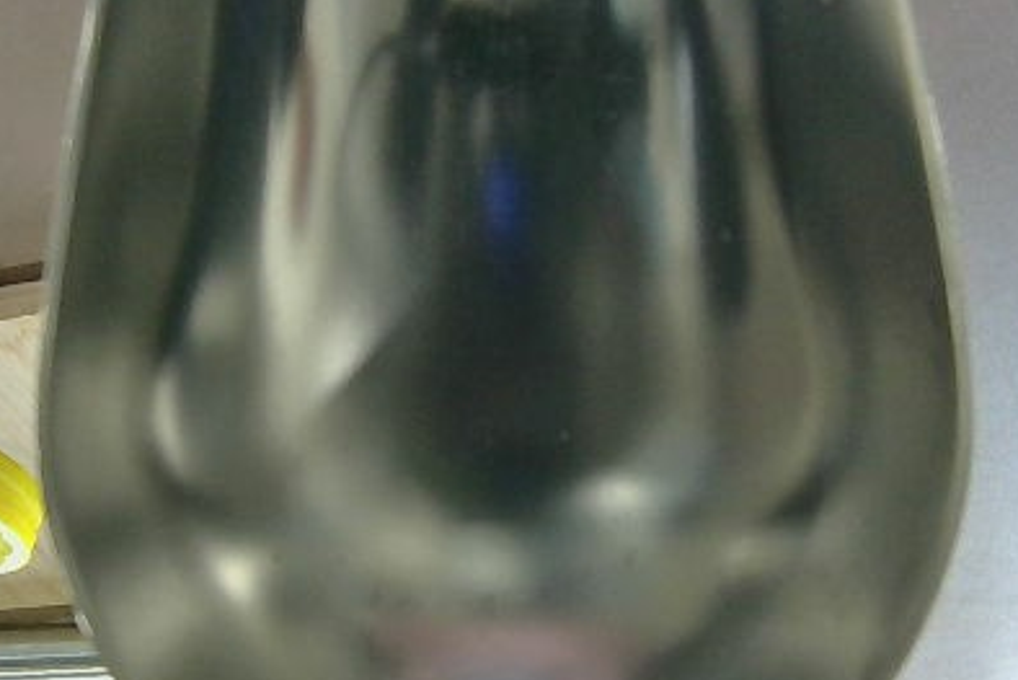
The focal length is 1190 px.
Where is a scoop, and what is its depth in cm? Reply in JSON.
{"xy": [502, 422], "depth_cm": 12.1}
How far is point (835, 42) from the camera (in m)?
0.128
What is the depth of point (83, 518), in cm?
12.4
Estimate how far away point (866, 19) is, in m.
0.132
